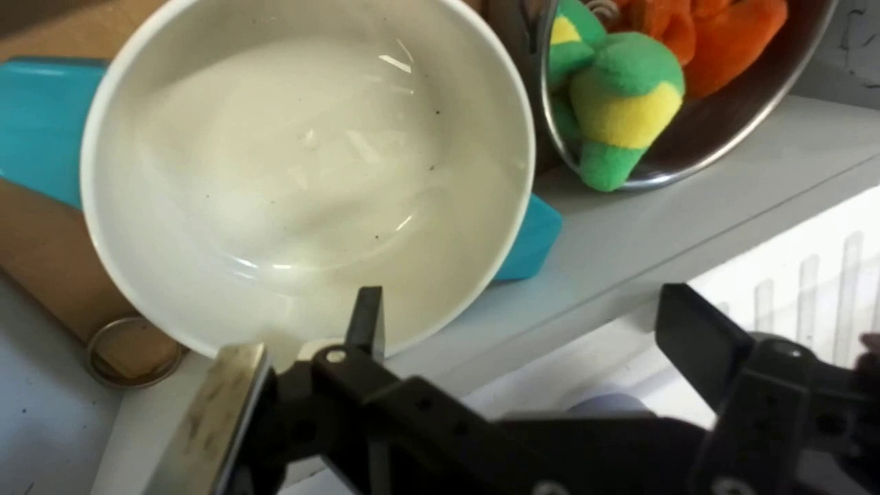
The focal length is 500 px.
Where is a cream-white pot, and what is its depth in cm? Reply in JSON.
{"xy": [309, 158], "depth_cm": 19.3}
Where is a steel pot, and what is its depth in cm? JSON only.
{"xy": [721, 148], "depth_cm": 20.4}
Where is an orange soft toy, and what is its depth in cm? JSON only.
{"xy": [729, 51], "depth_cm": 18.8}
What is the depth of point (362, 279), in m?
0.201
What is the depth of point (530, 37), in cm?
15.6
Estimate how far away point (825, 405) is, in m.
0.101
